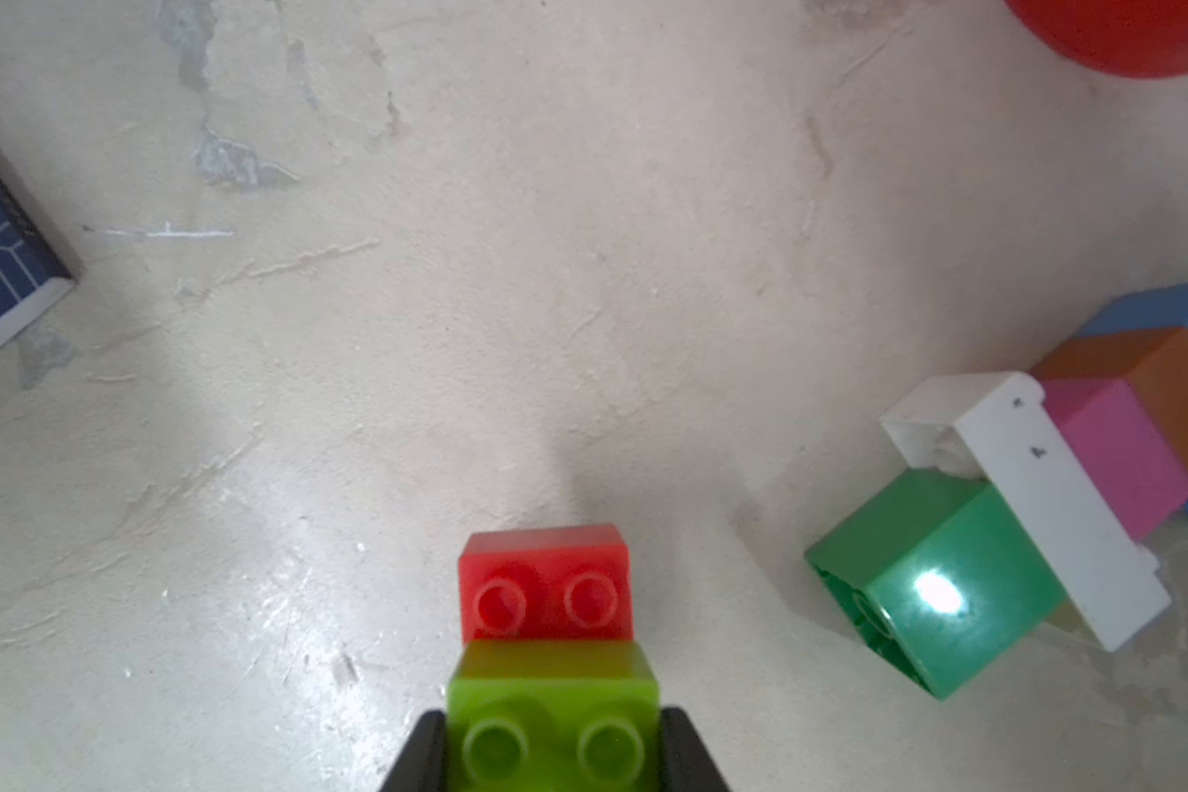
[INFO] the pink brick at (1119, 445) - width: 0.8 inches
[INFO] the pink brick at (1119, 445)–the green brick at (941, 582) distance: 2.0 inches
